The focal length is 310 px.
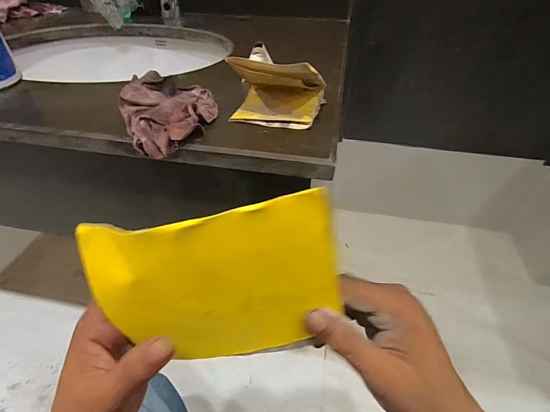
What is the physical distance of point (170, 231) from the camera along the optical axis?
161mm

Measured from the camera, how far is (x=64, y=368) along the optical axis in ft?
0.700

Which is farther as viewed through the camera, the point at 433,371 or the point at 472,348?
the point at 472,348

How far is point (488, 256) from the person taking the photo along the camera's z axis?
133.1cm

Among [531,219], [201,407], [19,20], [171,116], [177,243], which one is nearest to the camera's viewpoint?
[177,243]

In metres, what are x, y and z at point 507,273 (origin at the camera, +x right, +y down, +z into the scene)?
(0.946, 0.273, 1.253)

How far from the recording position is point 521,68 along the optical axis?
1.065m

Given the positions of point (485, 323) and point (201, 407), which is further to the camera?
point (485, 323)

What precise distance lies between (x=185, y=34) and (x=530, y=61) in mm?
1126

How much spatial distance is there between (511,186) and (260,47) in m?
1.215

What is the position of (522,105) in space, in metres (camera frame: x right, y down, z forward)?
(0.882, -0.359, 1.098)

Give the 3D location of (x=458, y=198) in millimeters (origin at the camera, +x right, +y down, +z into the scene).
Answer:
(784, -30, 1315)

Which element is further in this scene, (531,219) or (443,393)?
(531,219)

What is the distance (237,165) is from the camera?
0.949 ft

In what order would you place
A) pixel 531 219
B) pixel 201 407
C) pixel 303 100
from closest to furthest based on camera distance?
pixel 303 100 < pixel 201 407 < pixel 531 219

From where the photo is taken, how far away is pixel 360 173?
1428 mm

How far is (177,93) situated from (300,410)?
2.779ft

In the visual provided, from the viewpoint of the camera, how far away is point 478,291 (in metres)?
1.137

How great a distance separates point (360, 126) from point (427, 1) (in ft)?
1.395

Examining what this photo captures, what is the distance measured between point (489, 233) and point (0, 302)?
6.105ft

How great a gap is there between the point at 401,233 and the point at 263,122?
1256mm

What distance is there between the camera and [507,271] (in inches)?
49.27

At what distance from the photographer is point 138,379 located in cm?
18.7
